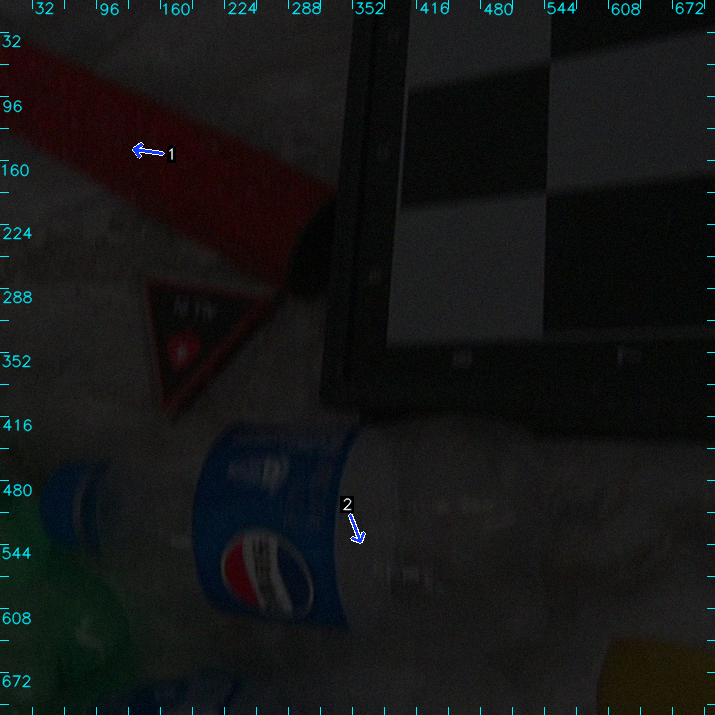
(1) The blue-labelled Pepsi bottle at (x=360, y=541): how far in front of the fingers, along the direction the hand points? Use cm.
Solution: 6.4
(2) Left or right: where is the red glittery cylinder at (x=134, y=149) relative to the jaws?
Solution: left
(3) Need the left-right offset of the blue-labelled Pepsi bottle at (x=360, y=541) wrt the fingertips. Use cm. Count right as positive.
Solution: 2.3
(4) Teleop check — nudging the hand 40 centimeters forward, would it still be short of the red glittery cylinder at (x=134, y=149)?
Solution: no
